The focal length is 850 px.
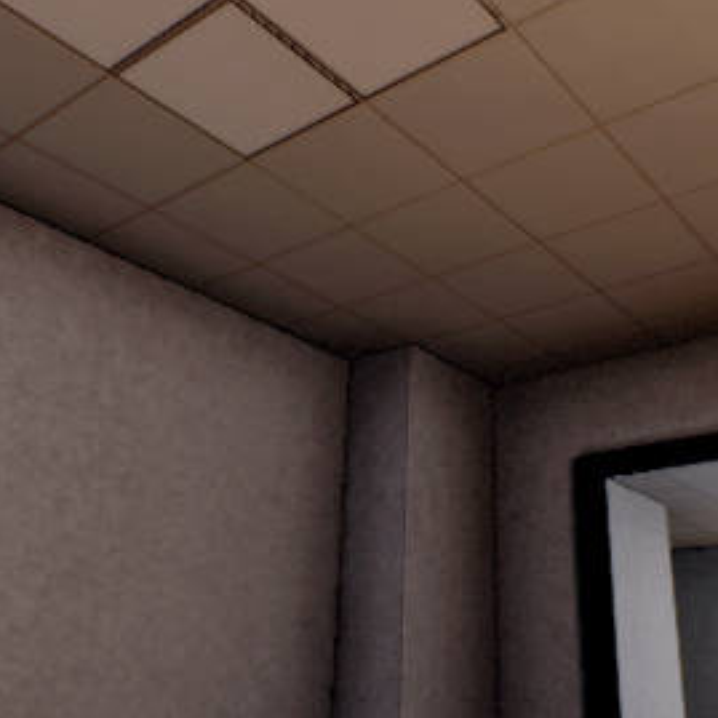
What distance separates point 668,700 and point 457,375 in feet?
12.3

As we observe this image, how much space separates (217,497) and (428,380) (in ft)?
3.93

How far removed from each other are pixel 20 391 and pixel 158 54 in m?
1.30

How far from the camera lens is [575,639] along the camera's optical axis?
12.7 feet

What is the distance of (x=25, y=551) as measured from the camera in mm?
2936

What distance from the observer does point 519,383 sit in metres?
4.52

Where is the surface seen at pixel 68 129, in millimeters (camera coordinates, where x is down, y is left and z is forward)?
(-700, 872, 2711)

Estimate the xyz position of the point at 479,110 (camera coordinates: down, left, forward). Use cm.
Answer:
(-73, -36, 249)

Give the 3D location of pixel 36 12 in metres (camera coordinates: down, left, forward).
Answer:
(-0.88, 0.80, 2.26)

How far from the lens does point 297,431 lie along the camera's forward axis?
13.1 ft

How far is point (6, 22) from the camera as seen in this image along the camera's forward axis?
230 centimetres

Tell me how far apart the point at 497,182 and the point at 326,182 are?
0.57 meters

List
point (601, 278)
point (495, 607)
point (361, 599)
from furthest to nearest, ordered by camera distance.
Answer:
point (495, 607) → point (361, 599) → point (601, 278)

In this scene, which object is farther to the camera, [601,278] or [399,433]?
[399,433]

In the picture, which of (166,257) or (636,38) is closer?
(636,38)

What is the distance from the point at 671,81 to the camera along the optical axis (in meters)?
2.31

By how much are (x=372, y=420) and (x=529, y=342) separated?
33.4 inches

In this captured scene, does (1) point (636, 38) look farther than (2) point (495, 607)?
No

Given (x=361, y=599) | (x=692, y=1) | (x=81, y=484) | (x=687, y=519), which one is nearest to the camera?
(x=692, y=1)

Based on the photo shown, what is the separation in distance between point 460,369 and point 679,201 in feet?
5.81

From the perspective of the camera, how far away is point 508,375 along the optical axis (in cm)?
446

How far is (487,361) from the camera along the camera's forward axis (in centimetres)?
430

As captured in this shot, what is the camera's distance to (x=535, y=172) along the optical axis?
2.75 metres
